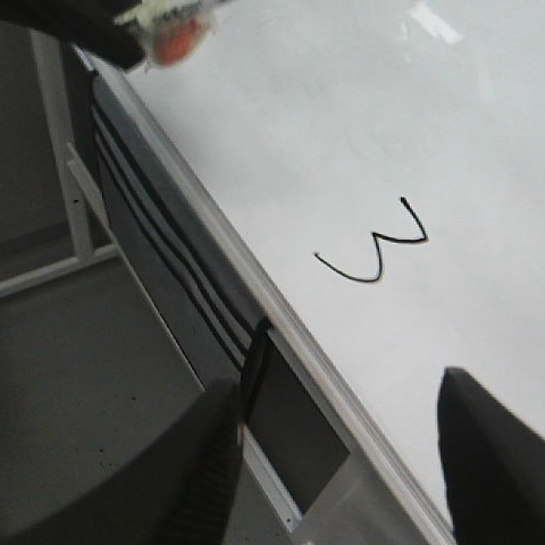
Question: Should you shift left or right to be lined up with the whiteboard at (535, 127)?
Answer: Right.

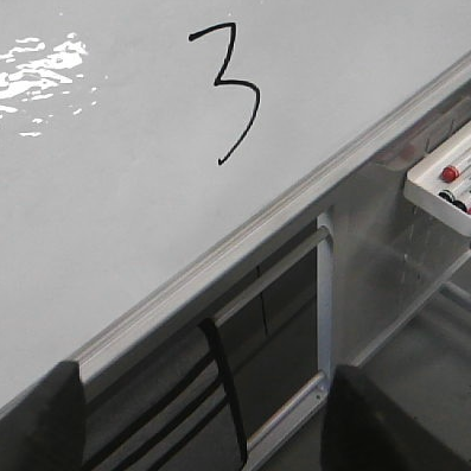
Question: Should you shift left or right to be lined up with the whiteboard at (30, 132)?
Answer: Left.

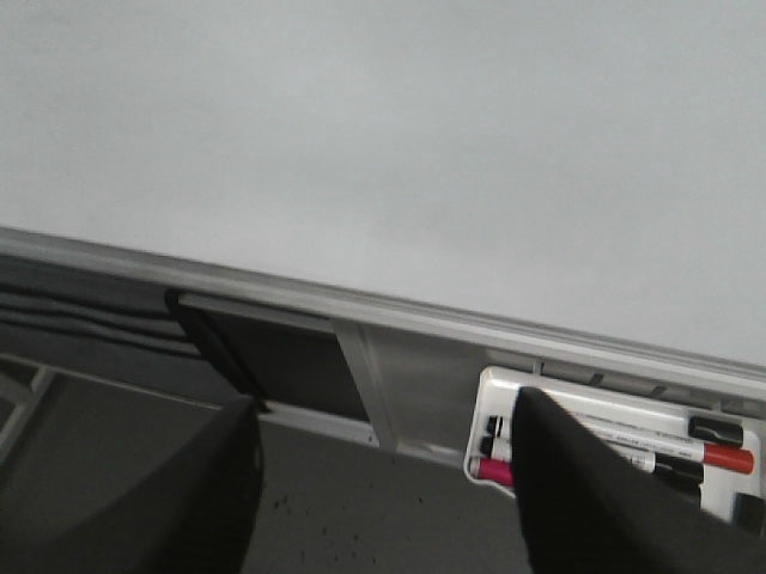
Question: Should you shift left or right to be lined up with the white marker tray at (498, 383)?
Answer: Right.

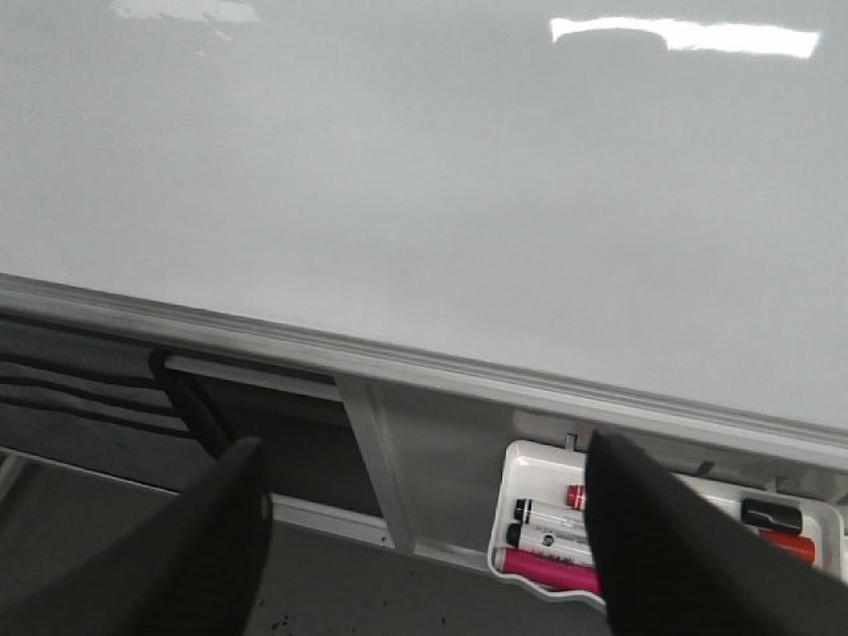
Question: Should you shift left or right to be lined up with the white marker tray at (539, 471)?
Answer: Right.

